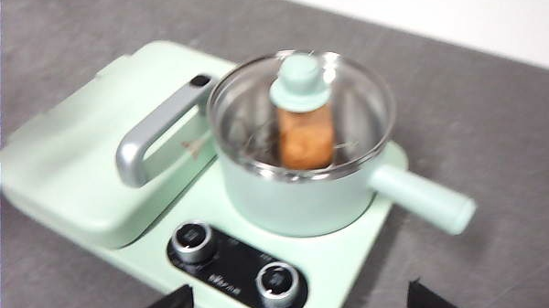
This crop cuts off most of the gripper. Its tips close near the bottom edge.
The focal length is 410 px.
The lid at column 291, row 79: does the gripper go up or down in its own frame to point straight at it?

Up.

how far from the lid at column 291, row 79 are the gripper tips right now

Around 23.0 cm.

